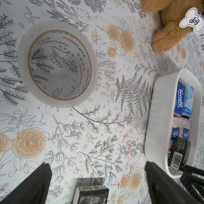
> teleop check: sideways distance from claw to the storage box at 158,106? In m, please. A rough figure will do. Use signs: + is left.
-0.16
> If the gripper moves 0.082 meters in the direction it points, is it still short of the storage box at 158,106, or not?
yep
